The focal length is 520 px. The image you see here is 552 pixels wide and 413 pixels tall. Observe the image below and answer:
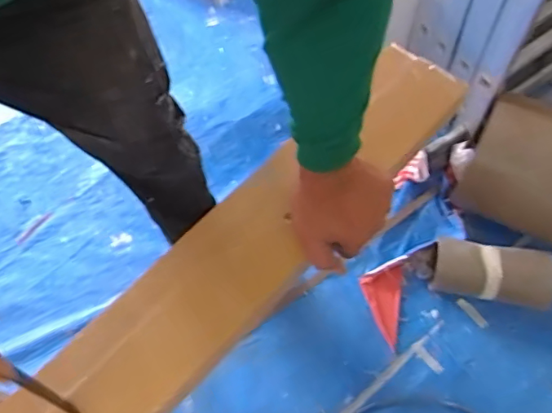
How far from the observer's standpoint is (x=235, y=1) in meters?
1.71

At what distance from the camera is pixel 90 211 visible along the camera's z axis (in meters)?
1.37

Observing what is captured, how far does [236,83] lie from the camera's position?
4.903 feet

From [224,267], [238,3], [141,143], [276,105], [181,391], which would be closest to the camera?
[181,391]

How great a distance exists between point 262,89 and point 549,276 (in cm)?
89.0

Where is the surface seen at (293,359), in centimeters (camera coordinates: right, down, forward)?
(4.1, 35.4, 118.7)

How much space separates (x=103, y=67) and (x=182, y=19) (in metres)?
1.21

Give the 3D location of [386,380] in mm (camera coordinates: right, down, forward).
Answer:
(243, 386, 1135)

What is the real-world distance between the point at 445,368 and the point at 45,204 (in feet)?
3.58

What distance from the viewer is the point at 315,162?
51.2cm

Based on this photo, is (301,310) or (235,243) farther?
(301,310)

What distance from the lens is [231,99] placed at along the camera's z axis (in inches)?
58.22

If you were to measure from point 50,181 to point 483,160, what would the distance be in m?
1.13

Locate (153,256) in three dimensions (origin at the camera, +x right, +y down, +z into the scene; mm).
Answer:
(-309, 126, 1305)

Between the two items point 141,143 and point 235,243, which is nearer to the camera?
point 235,243

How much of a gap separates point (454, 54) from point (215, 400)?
0.96m

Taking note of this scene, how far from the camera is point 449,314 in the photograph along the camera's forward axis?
1.20 m

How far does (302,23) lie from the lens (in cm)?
35.5

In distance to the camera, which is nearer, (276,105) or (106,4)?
(106,4)

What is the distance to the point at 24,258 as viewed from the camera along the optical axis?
1.32 metres

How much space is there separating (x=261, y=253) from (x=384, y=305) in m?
0.71

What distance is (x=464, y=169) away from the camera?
127.9 centimetres

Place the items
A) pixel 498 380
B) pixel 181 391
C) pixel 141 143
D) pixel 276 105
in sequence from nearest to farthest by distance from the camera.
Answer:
pixel 181 391 → pixel 141 143 → pixel 498 380 → pixel 276 105
